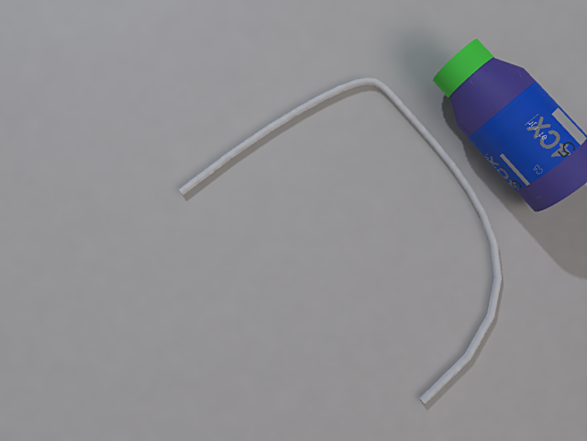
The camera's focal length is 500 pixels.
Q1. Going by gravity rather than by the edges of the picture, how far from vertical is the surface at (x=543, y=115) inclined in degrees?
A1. 84°

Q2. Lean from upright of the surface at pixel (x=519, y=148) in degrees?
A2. 45°

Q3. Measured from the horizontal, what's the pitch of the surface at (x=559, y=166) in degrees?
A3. 24°

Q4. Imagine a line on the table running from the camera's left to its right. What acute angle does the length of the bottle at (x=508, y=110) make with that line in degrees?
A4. 50°

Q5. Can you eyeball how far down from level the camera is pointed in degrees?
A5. 82°

